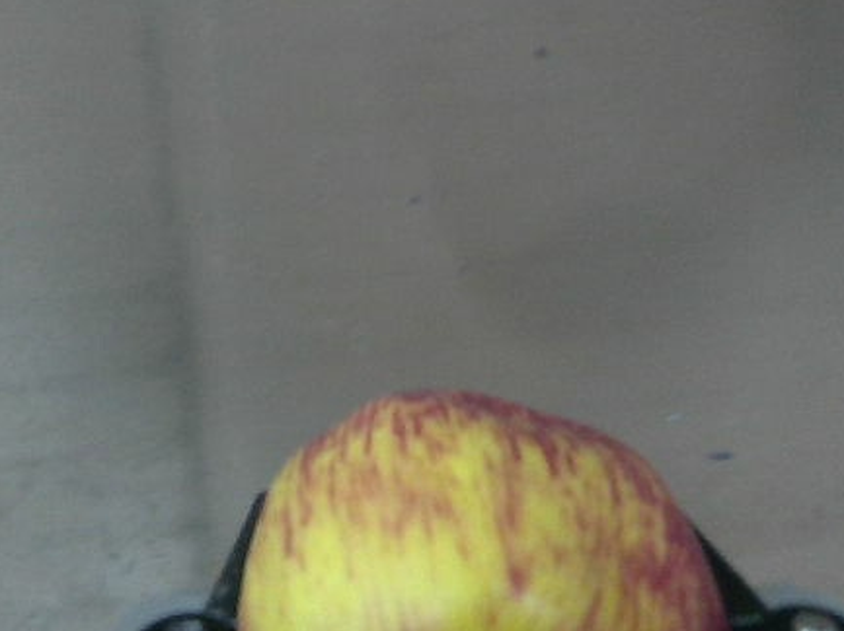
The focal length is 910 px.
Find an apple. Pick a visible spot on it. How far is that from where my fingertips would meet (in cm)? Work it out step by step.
Where the fingertips would meet: pixel (461, 538), depth ≈ 16.0 cm
Apple: pixel (457, 532), depth ≈ 10.9 cm
Ahead = object depth − fingertip depth = 10.9 − 16.0 = -5.1 cm
Right of the fingertips ≈ -0.4 cm
Down from the fingertips ≈ -1.9 cm
Distance = √(ahead² + right² + down²) = √((-5.1)² + (-0.4)² + (-1.9)²) = 5.5 cm
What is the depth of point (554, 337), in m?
0.229
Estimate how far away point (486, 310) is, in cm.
22.9
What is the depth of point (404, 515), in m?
0.112
